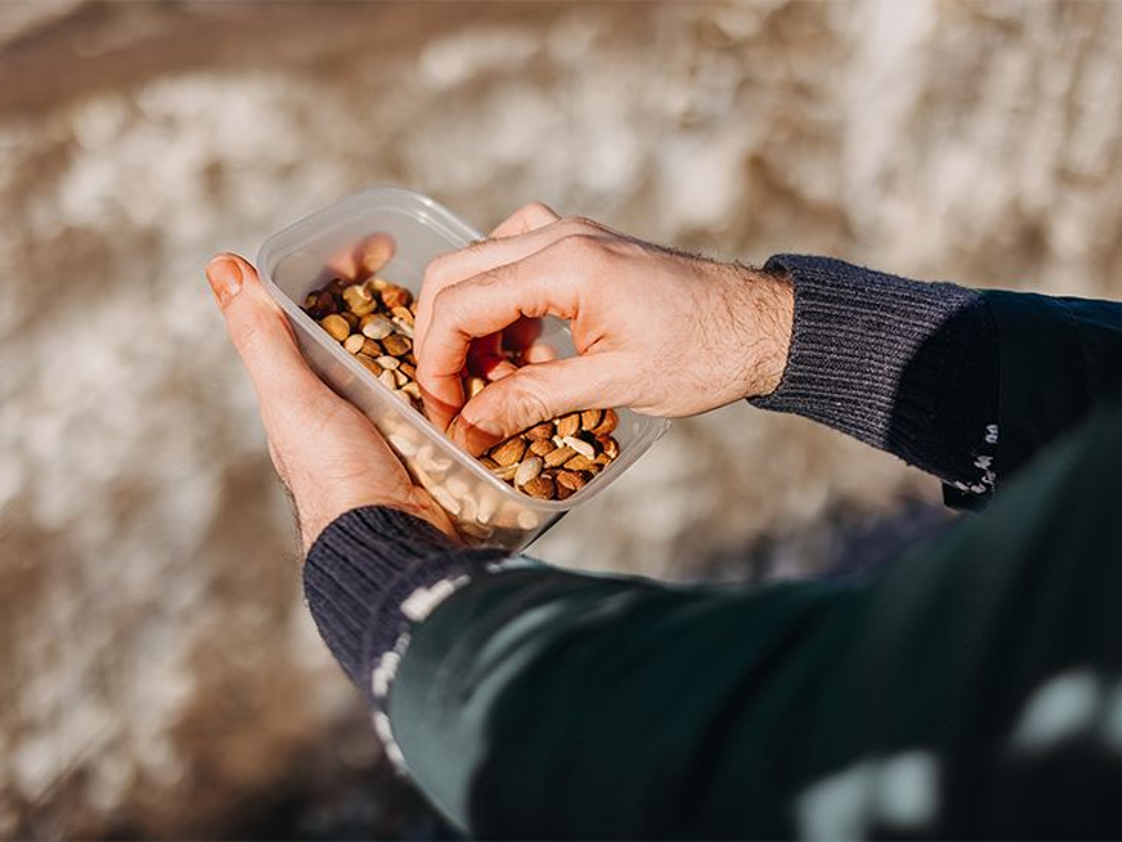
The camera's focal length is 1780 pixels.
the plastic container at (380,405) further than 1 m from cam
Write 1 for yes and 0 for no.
0
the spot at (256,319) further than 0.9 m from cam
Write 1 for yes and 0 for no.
0
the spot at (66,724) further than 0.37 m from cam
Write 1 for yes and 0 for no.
1
